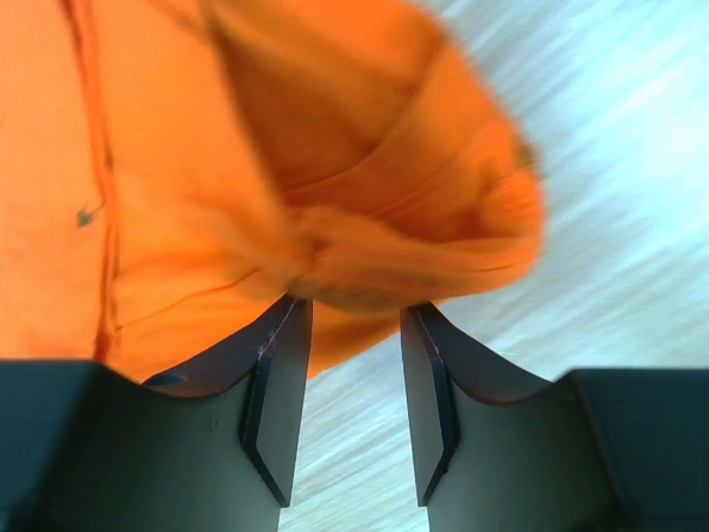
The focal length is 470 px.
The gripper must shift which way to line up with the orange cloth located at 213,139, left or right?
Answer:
left
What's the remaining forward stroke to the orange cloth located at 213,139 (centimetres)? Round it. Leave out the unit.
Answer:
4
